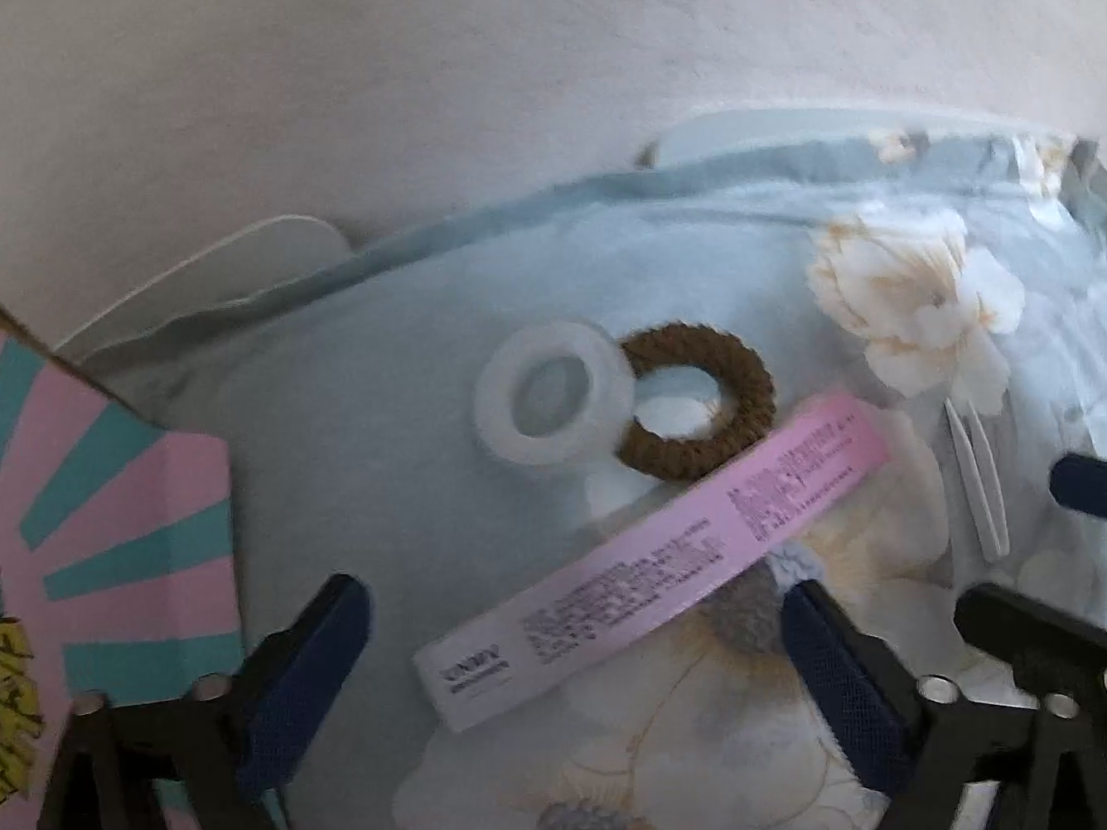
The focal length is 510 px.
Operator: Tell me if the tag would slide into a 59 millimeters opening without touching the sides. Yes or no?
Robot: yes
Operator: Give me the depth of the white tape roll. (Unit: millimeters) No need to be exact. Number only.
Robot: 138
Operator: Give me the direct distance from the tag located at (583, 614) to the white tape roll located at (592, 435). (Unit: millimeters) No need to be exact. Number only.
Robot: 47
